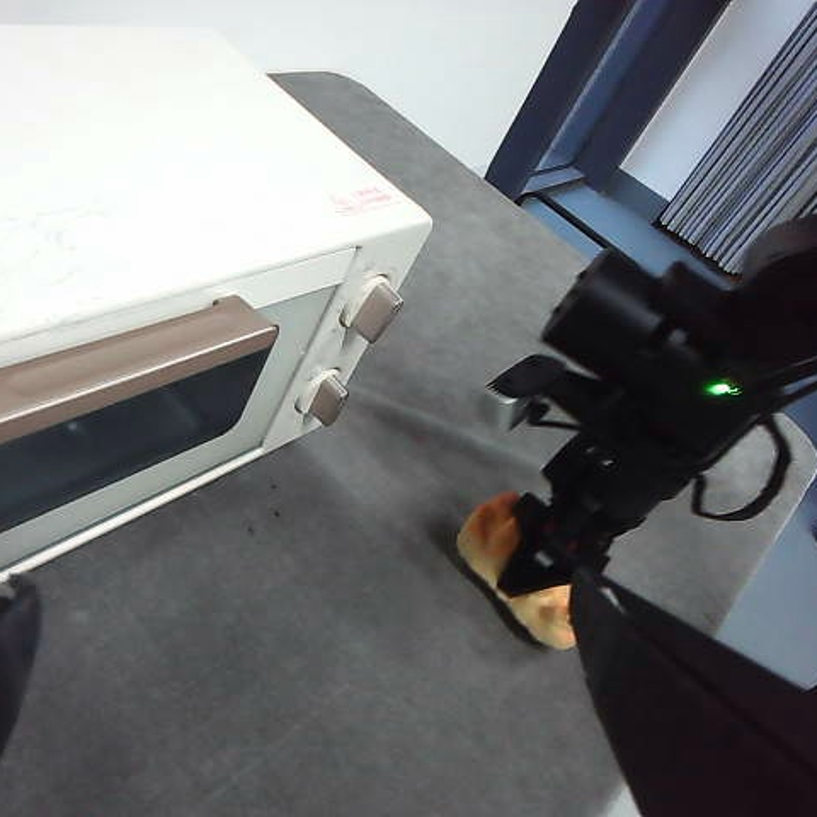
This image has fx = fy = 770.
- the handle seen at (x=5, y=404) left/right from fingers: Left by 10 centimetres.
- the handle along-axis offset from the gripper tips: 13 centimetres.
- the golden-orange bread left/right of gripper: Right.
